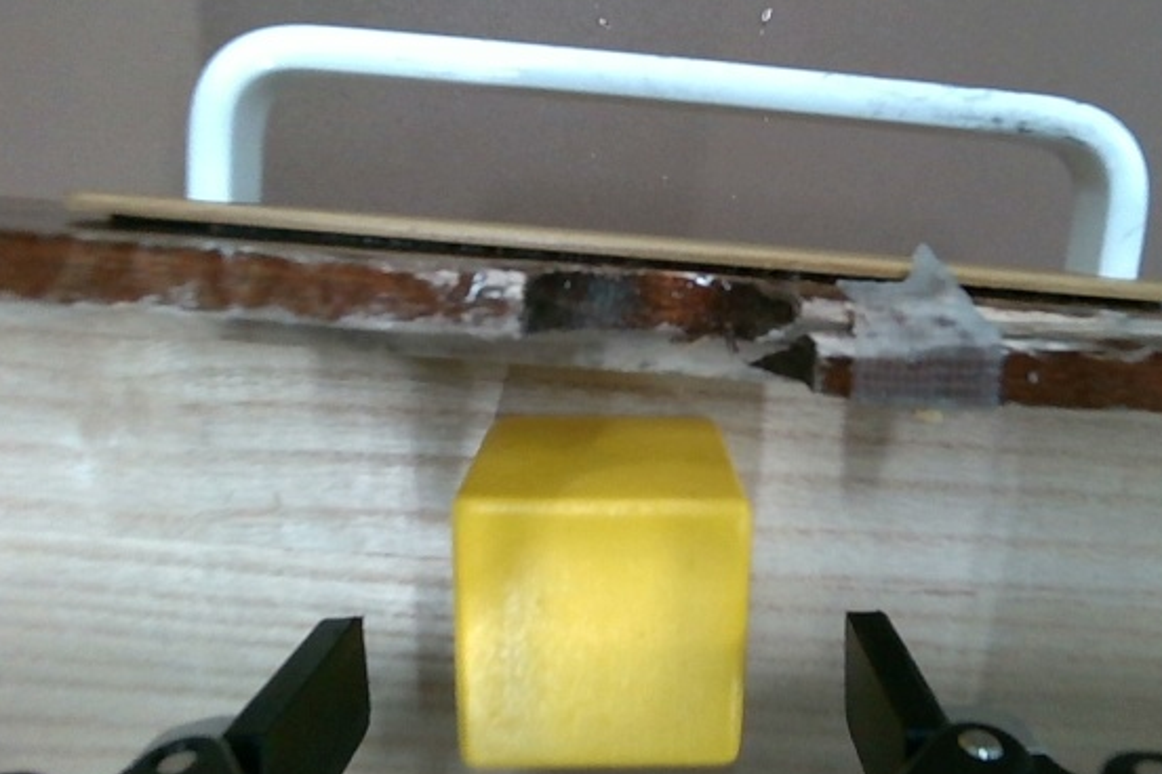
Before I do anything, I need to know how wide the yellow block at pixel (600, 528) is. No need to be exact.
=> ~47 mm
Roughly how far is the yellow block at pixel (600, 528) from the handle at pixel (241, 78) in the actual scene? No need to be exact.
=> ~94 mm
